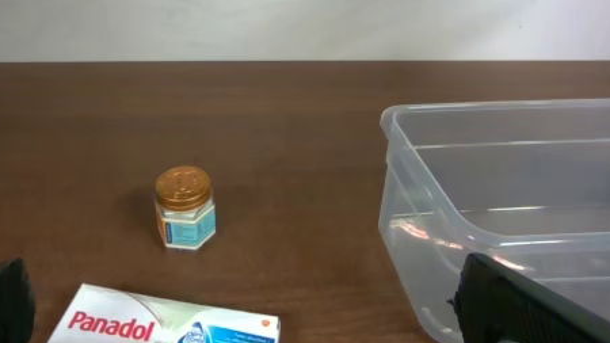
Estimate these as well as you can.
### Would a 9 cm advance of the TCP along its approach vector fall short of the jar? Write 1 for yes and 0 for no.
1

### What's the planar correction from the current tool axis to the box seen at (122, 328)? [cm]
left: 6.8, down: 13.2

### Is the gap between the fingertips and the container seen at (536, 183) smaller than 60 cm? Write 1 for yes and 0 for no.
1

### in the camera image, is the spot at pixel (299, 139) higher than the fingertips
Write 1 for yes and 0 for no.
1

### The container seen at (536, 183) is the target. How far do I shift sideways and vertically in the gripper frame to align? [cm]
right: 23.1, down: 12.5

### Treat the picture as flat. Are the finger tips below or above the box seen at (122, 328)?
above

